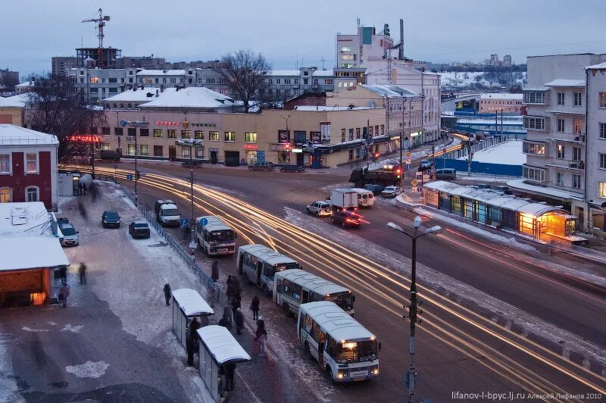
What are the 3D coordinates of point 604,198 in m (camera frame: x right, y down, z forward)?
(19.44, -0.17, 46.56)

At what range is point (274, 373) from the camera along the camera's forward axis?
23969mm

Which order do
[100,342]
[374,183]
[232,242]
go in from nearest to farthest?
[100,342] < [232,242] < [374,183]

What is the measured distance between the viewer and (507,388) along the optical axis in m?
22.5

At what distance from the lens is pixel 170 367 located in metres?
24.4

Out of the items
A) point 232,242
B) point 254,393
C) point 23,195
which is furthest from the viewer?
point 23,195

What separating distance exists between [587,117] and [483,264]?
14.9 meters

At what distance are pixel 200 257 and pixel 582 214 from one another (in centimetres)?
2571

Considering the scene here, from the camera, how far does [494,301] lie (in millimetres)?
32688

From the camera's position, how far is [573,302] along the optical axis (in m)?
32.5

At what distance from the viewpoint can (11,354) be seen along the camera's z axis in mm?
25453

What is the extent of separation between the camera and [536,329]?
2866cm

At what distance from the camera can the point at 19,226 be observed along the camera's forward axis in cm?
3850

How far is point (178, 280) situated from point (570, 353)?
61.4 ft

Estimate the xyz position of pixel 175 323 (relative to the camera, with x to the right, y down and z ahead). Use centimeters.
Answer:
(-495, 471, 2795)

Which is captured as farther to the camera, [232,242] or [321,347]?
[232,242]

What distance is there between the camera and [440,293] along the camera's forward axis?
3388 centimetres

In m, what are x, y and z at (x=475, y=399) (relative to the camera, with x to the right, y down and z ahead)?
(5.20, 5.97, 21.75)

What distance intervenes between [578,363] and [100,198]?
46.1m

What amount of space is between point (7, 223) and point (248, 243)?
45.5 feet

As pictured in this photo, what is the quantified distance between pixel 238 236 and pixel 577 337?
80.3ft

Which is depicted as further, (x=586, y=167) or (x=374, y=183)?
(x=374, y=183)

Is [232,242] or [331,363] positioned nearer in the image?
[331,363]
